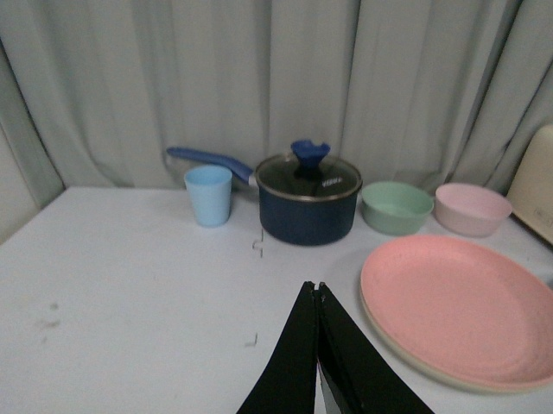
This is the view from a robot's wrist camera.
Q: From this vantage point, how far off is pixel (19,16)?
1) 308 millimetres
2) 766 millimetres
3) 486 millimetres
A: 3) 486 millimetres
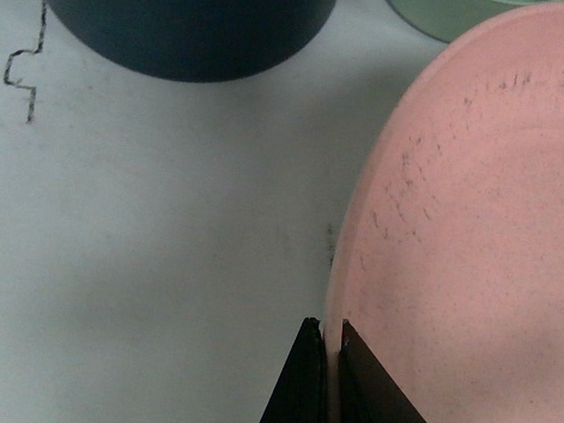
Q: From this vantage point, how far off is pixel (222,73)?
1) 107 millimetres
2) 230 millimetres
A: 2) 230 millimetres
